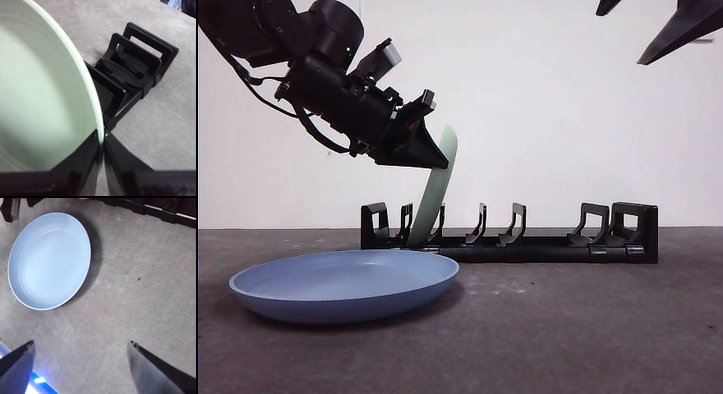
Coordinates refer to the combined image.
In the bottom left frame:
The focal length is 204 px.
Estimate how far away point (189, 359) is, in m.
0.30
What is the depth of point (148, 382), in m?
0.10
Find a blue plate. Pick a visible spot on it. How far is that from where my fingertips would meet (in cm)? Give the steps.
Where the fingertips would meet: at (84, 345), depth ≈ 13.4 cm
Blue plate: at (49, 259), depth ≈ 43.4 cm
Forward = object depth − fingertip depth = 43.4 − 13.4 = 30.0 cm
Right of the fingertips ≈ -7.5 cm
Down from the fingertips ≈ -12.4 cm
Total distance = √(forward² + right² + down²) = √(30.0² + (-7.5)² + (-12.4)²) = 33.3 cm
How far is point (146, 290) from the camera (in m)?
0.34
